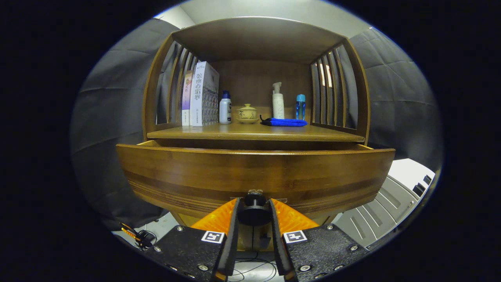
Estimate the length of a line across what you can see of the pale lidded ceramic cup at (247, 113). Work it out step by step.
True size ~ 6.7 cm
Opposite edges: (237, 113), (256, 113)
Apparent size = 256 - 237 = 19 px
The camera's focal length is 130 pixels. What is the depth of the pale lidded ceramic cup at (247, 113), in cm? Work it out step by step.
Distance = focal length * true size / apparent size = 130 * 6.7 / 19 = 45.8 cm
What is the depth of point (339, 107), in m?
0.32
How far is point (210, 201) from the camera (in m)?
0.15
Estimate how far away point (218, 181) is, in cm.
14.7
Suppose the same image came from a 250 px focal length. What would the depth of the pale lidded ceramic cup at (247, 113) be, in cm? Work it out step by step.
Distance = focal length * true size / apparent size = 250 * 6.7 / 19 = 88.2 cm
